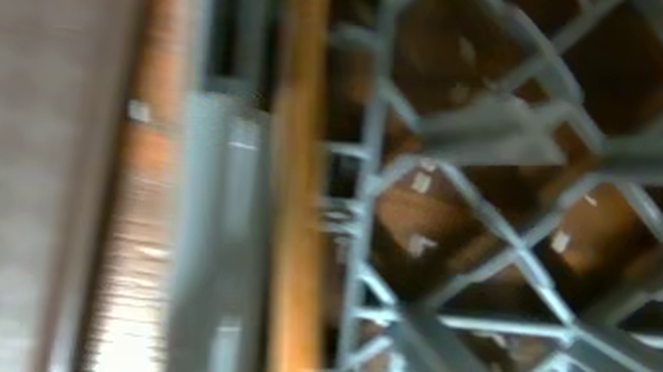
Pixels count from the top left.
The range from the camera to the point at 525,335 is 195 millimeters.
Measured in 3D, the distance from the point at 117,271 to the point at 88,316 is 18 millimeters.
The picture puts the point at 117,271 at a depth of 194 millimeters.
A straight line from the point at 578,154 to the point at 525,335 would be 56 millimeters long.
The z-distance from the camera to the point at 578,154 is 196 millimeters.
The distance from the point at 387,339 to the point at 560,102 is 83 millimeters.
